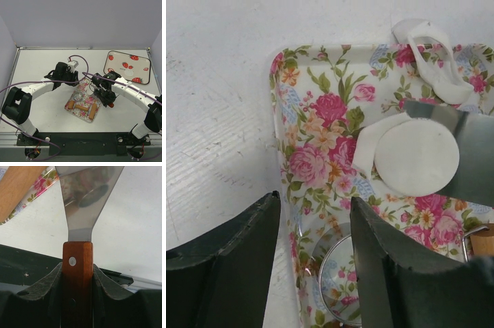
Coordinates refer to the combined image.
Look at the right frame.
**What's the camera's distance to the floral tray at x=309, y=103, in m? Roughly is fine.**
0.24 m

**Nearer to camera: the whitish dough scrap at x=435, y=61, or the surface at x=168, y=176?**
The surface at x=168, y=176

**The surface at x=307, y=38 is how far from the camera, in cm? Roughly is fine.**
24 cm

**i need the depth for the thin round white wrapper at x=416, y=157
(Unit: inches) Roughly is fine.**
9 in

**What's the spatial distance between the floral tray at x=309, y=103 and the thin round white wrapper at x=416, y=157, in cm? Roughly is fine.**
9 cm

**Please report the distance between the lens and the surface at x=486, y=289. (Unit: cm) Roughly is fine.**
3 cm

